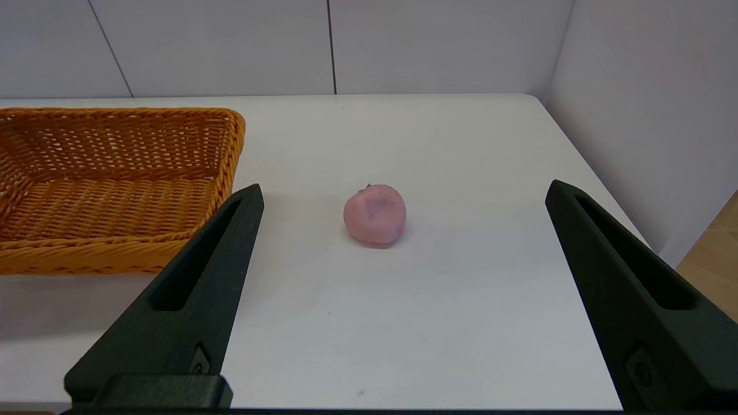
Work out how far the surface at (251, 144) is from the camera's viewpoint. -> 55.6 cm.
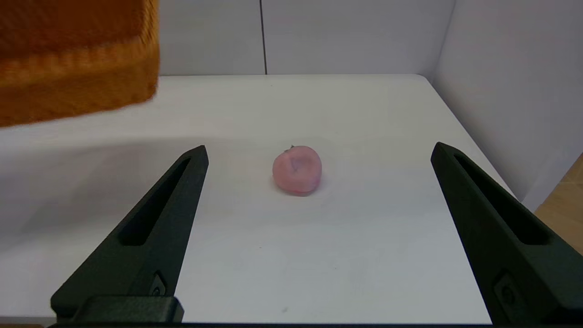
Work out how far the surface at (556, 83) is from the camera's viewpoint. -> 34.5 cm.
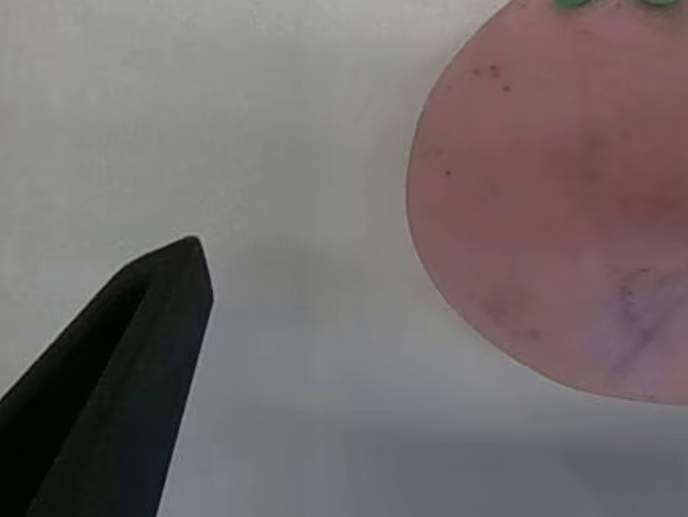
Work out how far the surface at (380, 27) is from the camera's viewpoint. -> 17.6 cm.
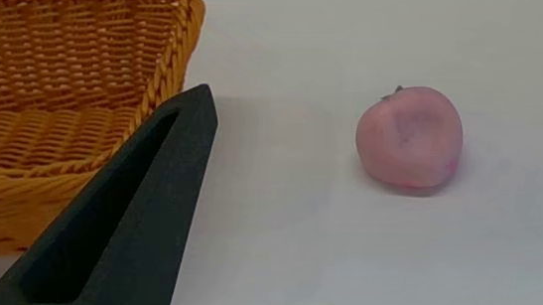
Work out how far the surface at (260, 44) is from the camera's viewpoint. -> 52.7 cm.
